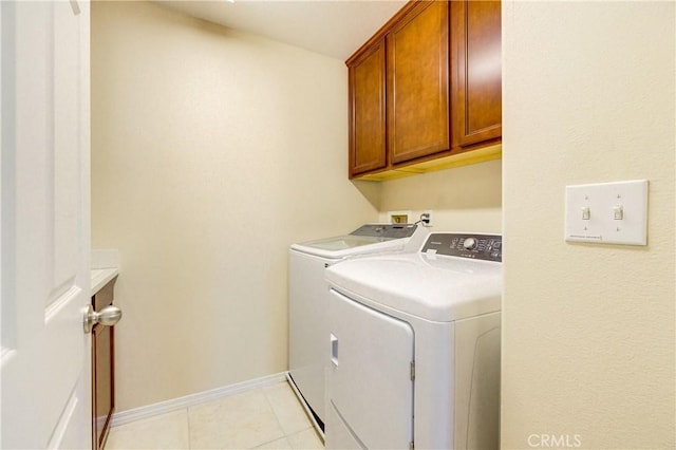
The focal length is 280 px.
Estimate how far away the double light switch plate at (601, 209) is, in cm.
52.7
